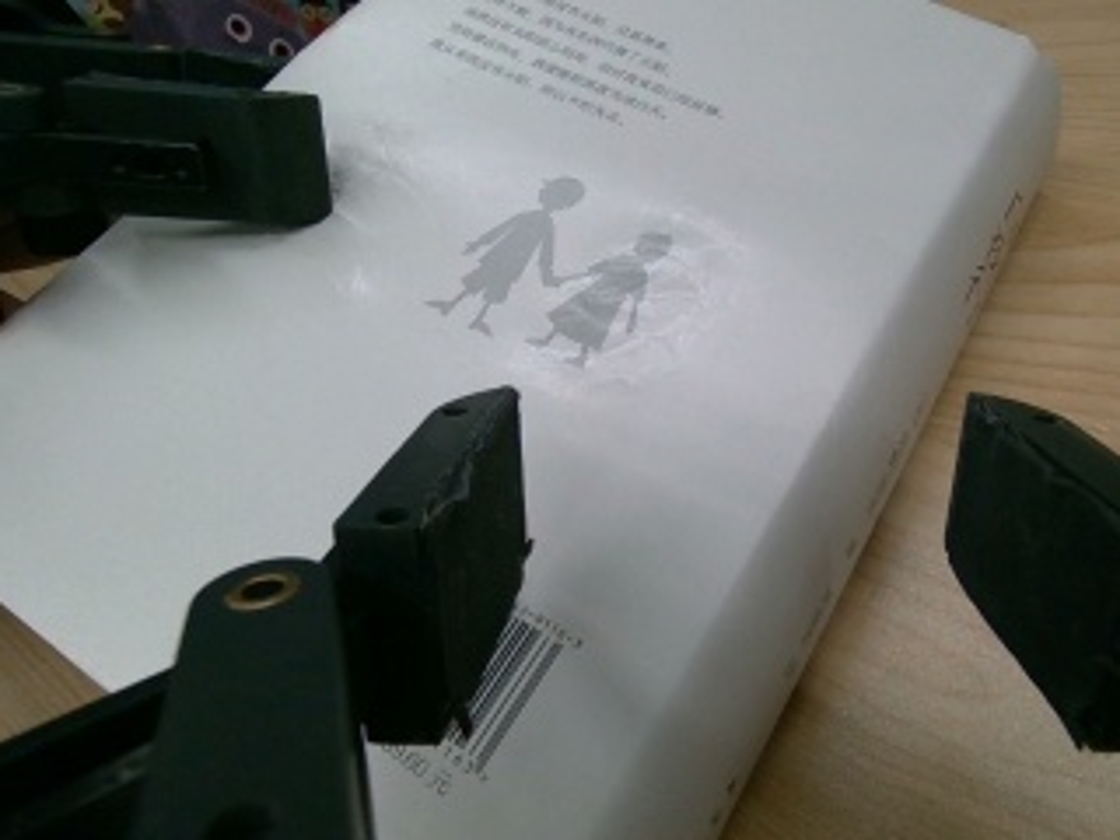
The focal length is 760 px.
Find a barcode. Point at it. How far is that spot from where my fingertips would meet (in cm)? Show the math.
Where the fingertips would meet: pixel (733, 477), depth ≈ 11.2 cm
Barcode: pixel (530, 649), depth ≈ 10.3 cm
Forward = object depth - fingertip depth = 10.3 - 11.2 = -0.9 cm
Right of the fingertips ≈ -2.8 cm
Down from the fingertips ≈ 2.3 cm
Straight-line distance = sqrt(forward^2 + right^2 + down^2) = sqrt((-0.9)^2 + (-2.8)^2 + 2.3^2) = 3.7 cm
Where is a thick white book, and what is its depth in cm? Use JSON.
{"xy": [684, 201], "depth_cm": 15.4}
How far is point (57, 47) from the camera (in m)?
0.165
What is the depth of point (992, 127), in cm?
15.8
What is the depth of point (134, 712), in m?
0.062
